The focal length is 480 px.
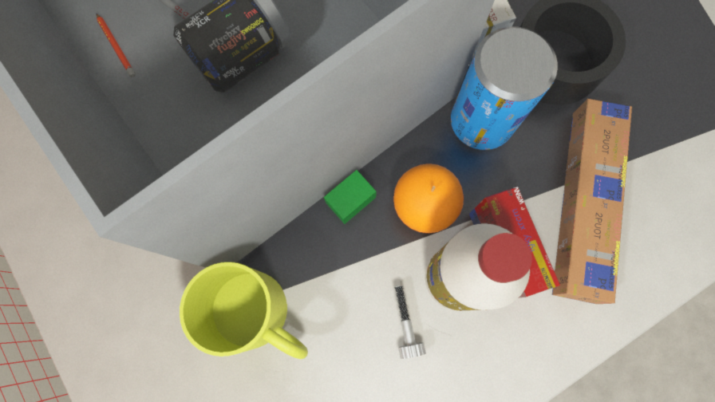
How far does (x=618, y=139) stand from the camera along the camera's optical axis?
450mm

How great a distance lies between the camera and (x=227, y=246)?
1.346 feet

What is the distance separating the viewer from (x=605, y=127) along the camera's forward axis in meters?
0.45

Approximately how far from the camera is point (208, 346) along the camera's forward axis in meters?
0.39

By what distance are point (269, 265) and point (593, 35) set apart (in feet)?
1.33

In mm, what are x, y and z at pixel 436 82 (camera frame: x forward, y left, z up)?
(421, -70, 105)

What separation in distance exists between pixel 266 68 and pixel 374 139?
0.16 meters

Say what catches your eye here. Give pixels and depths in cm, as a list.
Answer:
- can (502, 86): 37.3 cm
- bottle (479, 269): 31.1 cm
- block (350, 196): 45.5 cm
- jar (232, 39): 44.5 cm

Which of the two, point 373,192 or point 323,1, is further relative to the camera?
point 323,1

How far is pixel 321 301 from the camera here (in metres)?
0.46

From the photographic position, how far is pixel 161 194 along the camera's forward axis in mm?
259

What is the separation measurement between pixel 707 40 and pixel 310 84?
481 millimetres

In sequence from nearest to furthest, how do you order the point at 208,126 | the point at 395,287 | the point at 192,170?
the point at 192,170 → the point at 395,287 → the point at 208,126

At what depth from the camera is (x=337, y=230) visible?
474 mm

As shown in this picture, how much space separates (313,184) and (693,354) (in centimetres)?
125.1

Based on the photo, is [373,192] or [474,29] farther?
[373,192]

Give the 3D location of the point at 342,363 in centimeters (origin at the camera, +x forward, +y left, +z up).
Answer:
(44.5, 1.4, -15.1)

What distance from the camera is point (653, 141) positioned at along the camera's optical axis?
487 millimetres
